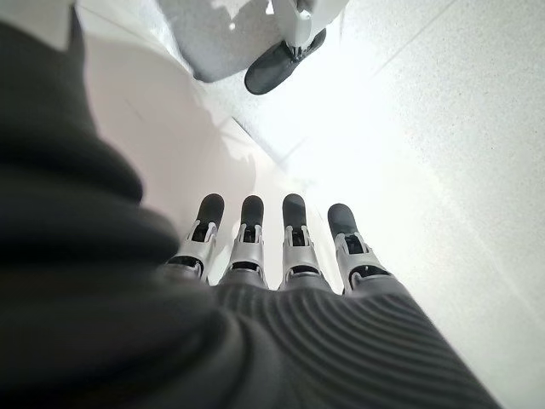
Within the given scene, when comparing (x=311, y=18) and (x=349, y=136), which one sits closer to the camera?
(x=311, y=18)

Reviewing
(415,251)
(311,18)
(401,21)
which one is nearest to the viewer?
(311,18)

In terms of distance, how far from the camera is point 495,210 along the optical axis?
0.568 metres

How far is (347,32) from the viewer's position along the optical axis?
0.480m

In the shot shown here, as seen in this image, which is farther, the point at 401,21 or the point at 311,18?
the point at 401,21

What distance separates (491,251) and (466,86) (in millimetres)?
394

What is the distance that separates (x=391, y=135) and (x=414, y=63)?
136 millimetres

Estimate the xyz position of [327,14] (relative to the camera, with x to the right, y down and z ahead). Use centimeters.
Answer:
(9.6, -24.0, 31.4)

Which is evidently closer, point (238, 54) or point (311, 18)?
point (311, 18)

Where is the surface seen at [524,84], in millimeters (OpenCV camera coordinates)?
(538, -240, 479)

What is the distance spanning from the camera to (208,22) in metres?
0.496

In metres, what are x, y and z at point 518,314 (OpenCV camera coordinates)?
(0.709, 0.286, 0.649)

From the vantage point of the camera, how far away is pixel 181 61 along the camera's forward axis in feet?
1.712

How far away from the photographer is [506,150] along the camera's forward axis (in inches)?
20.67

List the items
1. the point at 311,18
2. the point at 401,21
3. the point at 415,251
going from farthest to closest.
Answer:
the point at 415,251, the point at 401,21, the point at 311,18

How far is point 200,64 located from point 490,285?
34.25 inches

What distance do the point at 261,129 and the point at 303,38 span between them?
0.216 metres

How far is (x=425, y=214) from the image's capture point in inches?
23.01

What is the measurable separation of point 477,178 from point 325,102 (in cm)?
37.4

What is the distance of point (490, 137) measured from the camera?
1.704 ft

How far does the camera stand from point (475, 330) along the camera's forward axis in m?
0.674

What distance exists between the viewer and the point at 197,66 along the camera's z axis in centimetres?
52.2

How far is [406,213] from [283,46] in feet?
1.472
